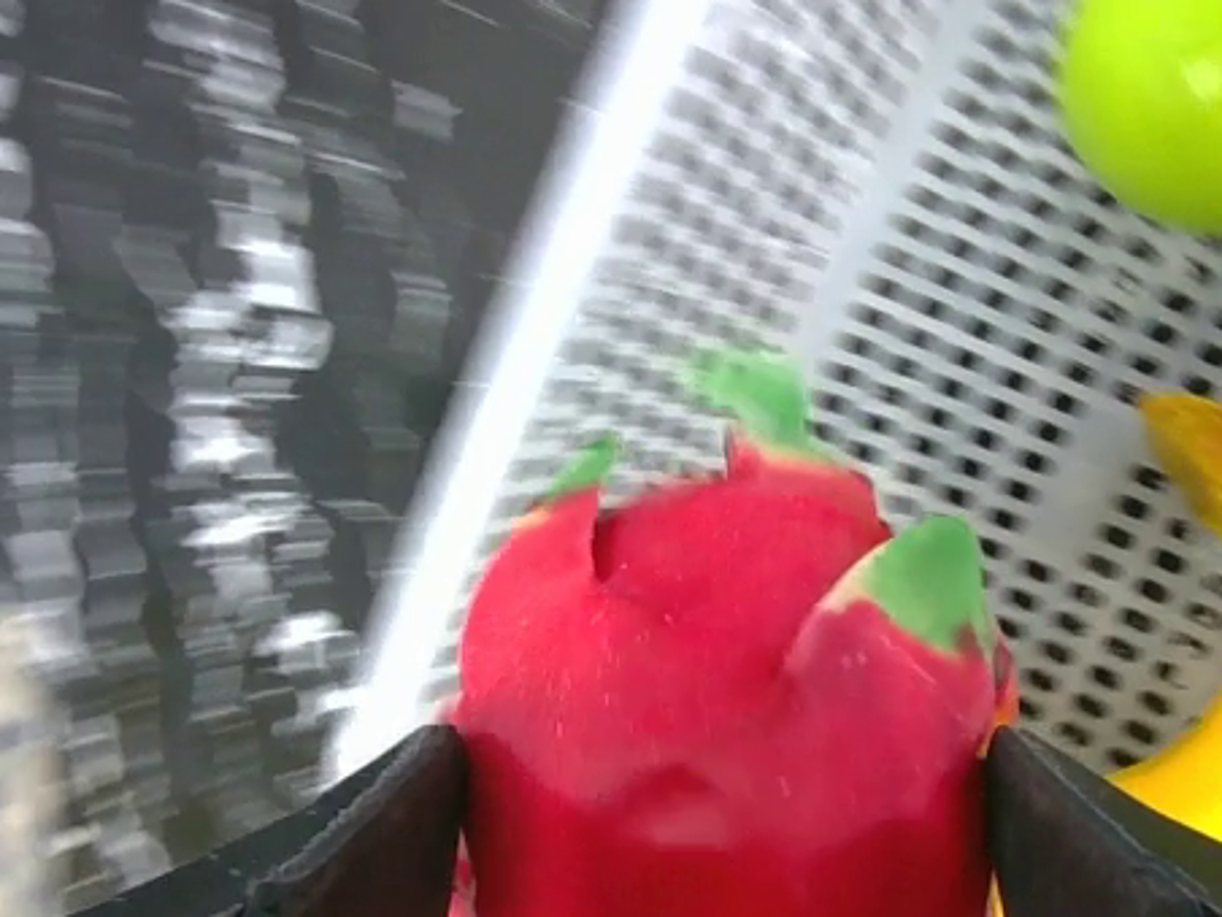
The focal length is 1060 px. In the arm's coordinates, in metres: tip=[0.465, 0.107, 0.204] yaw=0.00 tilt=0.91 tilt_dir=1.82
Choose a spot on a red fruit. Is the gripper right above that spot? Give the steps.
Red fruit: pixel (731, 699)
Where the gripper would land: (725, 752)
Error right in the picture ~ 0.009 m
Error up in the picture ~ 0.010 m
Picture right, in the arm's axes = (cos(yaw), sin(yaw)) = (cos(0.00), sin(0.00)) = (1.000, 0.000)
Picture up, in the arm's axes = (-sin(yaw), cos(yaw)) = (0.000, 1.000)
Move = error right * picture right + error up * picture up = 0.009 * (1.000, 0.000) + 0.010 * (0.000, 1.000) = (0.009, 0.010) m
Goal = tip + move = (0.465, 0.107) + (0.009, 0.010) = (0.474, 0.117) m
Distance to move = sqrt(0.009**2 + 0.010**2) = 0.013 m
Lined up (within 0.02 m)? 0.013 < 0.02, so yes
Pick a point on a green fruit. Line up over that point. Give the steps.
Green fruit: pixel (1217, 77)
Where the gripper would land: (725, 752)
Error right in the picture ~ 0.078 m
Error up in the picture ~ 0.134 m
Picture right, in the arm's axes = (cos(yaw), sin(yaw)) = (cos(0.00), sin(0.00)) = (1.000, 0.000)
Picture up, in the arm's axes = (-sin(yaw), cos(yaw)) = (0.000, 1.000)
Move = error right * picture right + error up * picture up = 0.078 * (1.000, 0.000) + 0.134 * (0.000, 1.000) = (0.078, 0.134) m
Goal = tip + move = (0.465, 0.107) + (0.078, 0.134) = (0.543, 0.241) m
Distance to move = sqrt(0.078**2 + 0.134**2) = 0.155 m
Already lined up (within 0.02 m)? 0.155 >= 0.02, so no
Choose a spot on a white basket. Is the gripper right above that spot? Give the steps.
White basket: pixel (815, 158)
Where the gripper would land: (725, 752)
Error right in the picture ~ -0.022 m, ignoring height (the point only appears right of the landing spot because of the viewpoint)
Error up in the picture ~ 0.148 m
Picture right, in the arm's axes = (cos(yaw), sin(yaw)) = (cos(0.00), sin(0.00)) = (1.000, 0.000)
Picture up, in the arm's axes = (-sin(yaw), cos(yaw)) = (0.000, 1.000)
Move = error right * picture right + error up * picture up = -0.022 * (1.000, 0.000) + 0.148 * (0.000, 1.000) = (-0.022, 0.148) m
Goal = tip + move = (0.465, 0.107) + (-0.022, 0.148) = (0.443, 0.255) m
Distance to move = sqrt((-0.022)**2 + 0.148**2) = 0.150 m
Lined up (within 0.02 m)? 0.150 >= 0.02, so no
